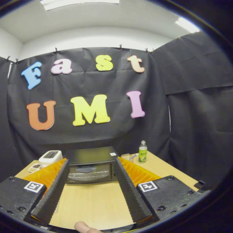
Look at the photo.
the white boxy appliance near <50, 157> observed depth (cm) = 53.7
depth gap the point at <78, 88> vs the toaster oven near <90, 165> (cm) = 51.9
the green bottle near <142, 152> distance to camera (cm) = 69.0
nearer item, the point at <103, 146> vs the point at <113, 43> = point at <103, 146>
Euclidean distance the point at <121, 88> to the toaster oven near <90, 165> (cm) = 90.2
depth of the point at <132, 58> (cm) = 119.4
depth reading for the point at <121, 88> (cm) = 108.8
